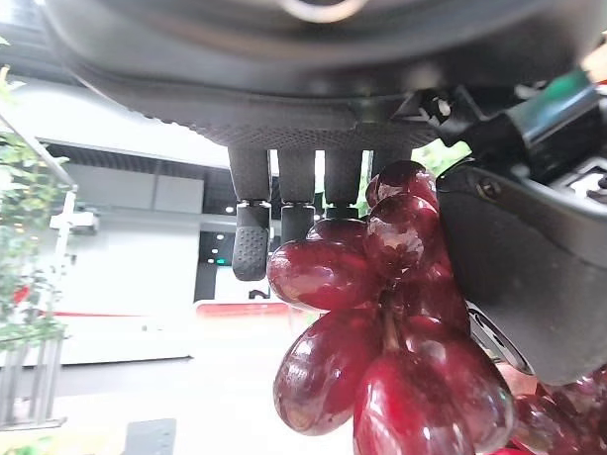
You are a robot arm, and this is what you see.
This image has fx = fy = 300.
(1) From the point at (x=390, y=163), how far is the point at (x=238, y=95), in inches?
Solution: 2.9 in
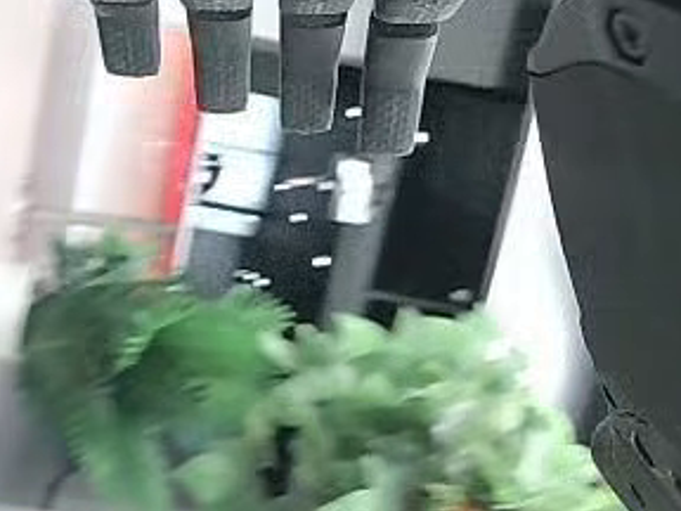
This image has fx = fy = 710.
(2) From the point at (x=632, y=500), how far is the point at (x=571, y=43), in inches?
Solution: 2.7 in
